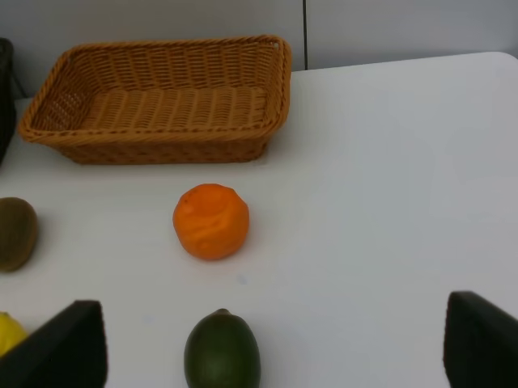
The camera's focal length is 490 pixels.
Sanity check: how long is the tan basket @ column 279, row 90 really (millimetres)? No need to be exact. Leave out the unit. 292
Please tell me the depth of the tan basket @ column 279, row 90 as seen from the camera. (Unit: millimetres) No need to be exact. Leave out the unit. 533
